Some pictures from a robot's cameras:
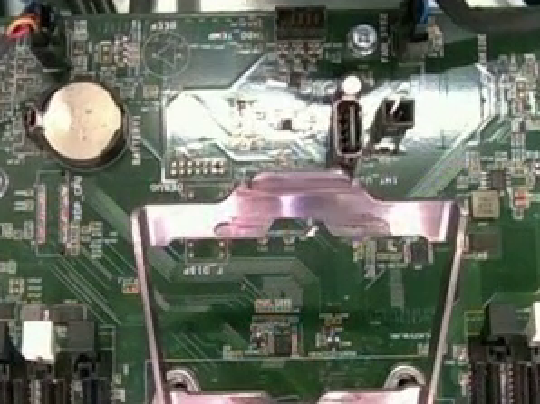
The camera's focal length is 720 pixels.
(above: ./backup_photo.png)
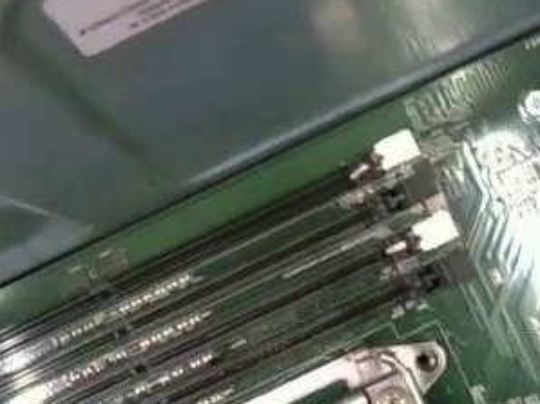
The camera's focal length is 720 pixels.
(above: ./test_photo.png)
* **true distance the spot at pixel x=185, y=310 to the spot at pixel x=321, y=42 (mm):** 84
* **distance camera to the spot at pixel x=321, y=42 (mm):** 120
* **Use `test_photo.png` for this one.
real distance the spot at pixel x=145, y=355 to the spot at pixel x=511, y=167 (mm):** 103
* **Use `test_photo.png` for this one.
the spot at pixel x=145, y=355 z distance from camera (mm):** 177
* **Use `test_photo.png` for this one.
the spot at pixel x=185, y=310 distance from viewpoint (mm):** 178
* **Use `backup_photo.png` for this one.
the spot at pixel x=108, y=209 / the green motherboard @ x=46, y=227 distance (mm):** 16
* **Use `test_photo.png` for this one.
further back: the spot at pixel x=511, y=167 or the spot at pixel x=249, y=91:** spot at pixel x=511, y=167
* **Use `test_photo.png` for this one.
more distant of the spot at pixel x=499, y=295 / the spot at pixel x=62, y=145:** spot at pixel x=499, y=295
